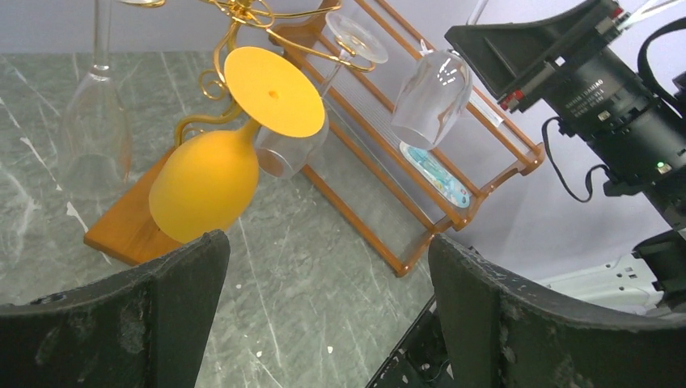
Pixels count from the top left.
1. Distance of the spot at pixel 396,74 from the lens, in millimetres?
Approx. 807 mm.
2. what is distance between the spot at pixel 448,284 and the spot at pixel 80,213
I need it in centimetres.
Approx. 48 cm.
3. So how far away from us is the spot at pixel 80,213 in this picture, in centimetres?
Approx. 43 cm.
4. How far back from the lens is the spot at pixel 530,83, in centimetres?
Approx. 28 cm.
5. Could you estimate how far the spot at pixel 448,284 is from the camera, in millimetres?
Approx. 120 mm.
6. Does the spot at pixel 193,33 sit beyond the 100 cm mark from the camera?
No.
